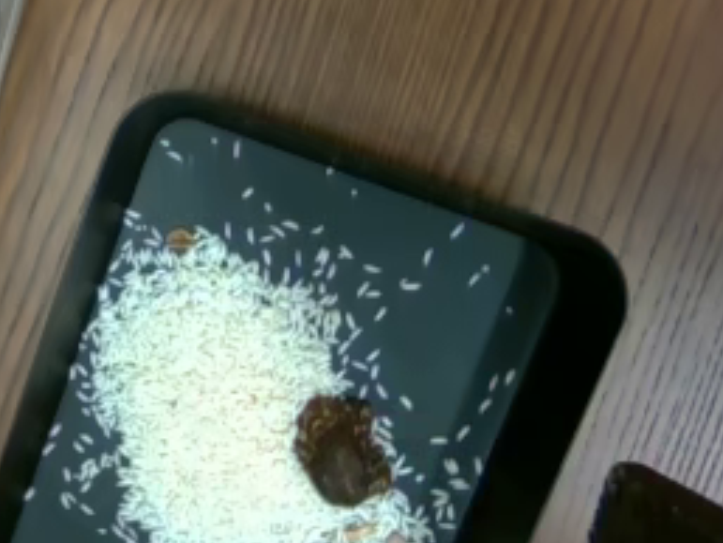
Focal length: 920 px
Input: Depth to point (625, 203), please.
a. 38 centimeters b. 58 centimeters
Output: a
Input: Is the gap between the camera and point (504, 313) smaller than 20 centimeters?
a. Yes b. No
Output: b
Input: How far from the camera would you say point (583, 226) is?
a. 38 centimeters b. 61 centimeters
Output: a
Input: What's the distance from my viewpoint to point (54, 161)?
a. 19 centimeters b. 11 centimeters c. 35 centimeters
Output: c
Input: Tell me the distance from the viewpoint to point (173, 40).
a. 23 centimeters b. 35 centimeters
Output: b
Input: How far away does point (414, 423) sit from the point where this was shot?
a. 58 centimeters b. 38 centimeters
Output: b
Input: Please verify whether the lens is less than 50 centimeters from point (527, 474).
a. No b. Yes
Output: b
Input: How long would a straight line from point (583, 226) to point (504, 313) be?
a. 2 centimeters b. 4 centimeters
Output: b
